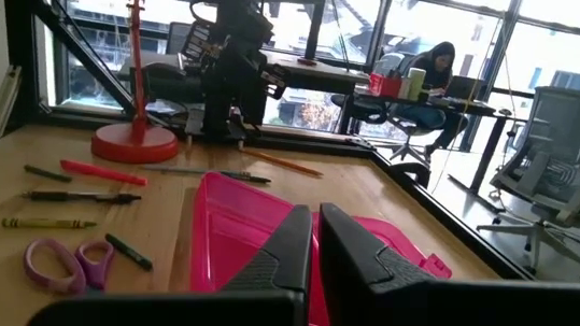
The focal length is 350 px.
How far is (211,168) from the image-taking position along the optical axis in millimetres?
607

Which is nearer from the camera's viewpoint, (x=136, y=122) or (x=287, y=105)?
(x=136, y=122)

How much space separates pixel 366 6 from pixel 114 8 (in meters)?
2.31

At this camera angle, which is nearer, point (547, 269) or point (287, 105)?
point (547, 269)

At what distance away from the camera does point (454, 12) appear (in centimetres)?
344.2

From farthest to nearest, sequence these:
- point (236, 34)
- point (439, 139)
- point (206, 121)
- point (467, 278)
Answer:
point (439, 139)
point (206, 121)
point (236, 34)
point (467, 278)

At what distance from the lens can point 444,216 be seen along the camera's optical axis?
57.2 centimetres

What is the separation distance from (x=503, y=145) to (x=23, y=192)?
11.258 ft

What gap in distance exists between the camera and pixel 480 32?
3537 millimetres

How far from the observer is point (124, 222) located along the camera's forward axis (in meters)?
0.41

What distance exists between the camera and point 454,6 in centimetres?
341.8

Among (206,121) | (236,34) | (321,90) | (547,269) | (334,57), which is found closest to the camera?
(236,34)

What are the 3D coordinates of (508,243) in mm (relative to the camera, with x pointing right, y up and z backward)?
(1489, -551, -2417)

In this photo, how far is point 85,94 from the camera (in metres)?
3.01

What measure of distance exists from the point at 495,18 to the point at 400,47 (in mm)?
980

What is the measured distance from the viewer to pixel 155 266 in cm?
35.2

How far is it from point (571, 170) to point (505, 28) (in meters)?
2.18

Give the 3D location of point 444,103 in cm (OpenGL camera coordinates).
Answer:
(104.4, 40.0, -238.1)

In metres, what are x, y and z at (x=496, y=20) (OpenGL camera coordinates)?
(2.061, 1.420, -3.513)

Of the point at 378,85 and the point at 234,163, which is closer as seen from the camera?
the point at 234,163

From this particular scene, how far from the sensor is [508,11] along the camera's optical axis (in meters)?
3.49

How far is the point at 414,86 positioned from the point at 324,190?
2.08 metres

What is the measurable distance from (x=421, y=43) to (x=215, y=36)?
345.1cm
